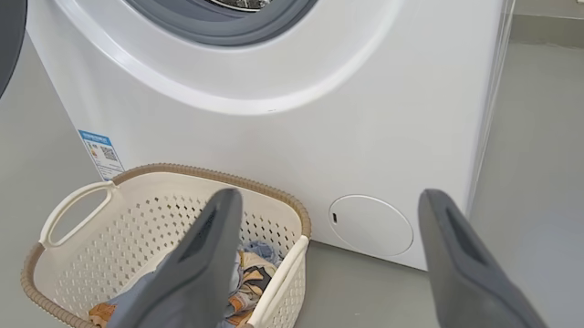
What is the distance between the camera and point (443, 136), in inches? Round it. 16 inches
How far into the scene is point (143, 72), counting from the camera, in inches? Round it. 21 inches
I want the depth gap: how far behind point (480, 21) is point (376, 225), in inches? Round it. 8 inches
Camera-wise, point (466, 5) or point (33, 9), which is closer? point (466, 5)
